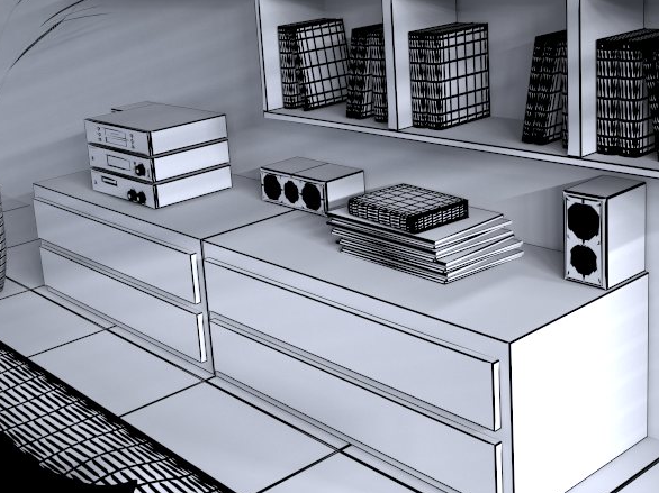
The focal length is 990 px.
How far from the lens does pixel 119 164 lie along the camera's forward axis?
3422 millimetres

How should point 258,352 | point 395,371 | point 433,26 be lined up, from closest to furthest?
point 395,371, point 433,26, point 258,352

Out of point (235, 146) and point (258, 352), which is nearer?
point (258, 352)

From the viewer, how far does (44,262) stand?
3.84 metres

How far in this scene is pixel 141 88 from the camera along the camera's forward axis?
4067mm

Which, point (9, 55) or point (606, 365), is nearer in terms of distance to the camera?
point (606, 365)

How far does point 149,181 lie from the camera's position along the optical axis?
10.8 feet

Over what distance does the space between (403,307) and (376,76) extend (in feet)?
2.24

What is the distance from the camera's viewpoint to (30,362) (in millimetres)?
2002

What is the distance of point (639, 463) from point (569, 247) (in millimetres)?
564

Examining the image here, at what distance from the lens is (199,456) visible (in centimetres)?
269

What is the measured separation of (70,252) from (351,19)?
1438 mm

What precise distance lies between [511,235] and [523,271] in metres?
0.14

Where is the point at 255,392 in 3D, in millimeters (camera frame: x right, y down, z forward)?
(-222, 433, 2998)

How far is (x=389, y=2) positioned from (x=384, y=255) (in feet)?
2.19

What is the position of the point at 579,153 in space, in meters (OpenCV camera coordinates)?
(0.56, -0.21, 2.26)

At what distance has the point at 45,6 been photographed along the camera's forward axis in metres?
4.50

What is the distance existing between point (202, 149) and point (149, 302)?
557 mm

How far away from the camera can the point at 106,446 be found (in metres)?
1.65

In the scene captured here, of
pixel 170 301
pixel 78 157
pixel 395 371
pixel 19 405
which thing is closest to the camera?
pixel 19 405

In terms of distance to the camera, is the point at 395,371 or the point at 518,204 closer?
the point at 395,371

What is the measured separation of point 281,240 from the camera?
9.67 ft

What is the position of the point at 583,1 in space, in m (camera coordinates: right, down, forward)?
(0.55, -0.53, 2.16)
